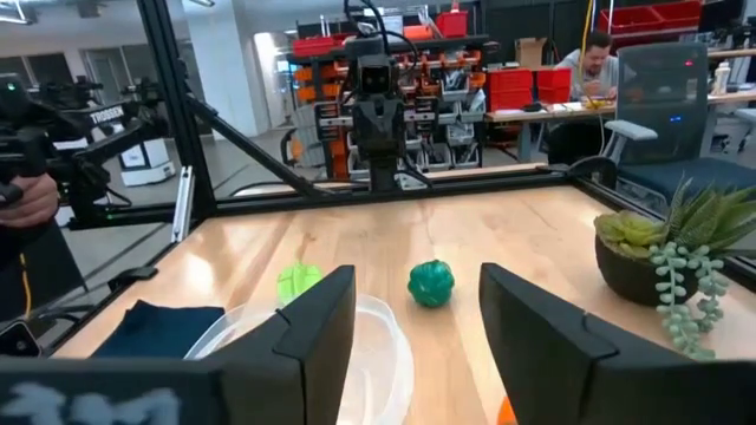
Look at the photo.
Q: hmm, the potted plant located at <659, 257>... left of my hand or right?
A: Right.
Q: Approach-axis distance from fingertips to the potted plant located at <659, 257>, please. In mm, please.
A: Approx. 209mm.
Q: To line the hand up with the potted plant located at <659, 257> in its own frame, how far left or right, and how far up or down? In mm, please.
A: 240mm to the right, 100mm down.
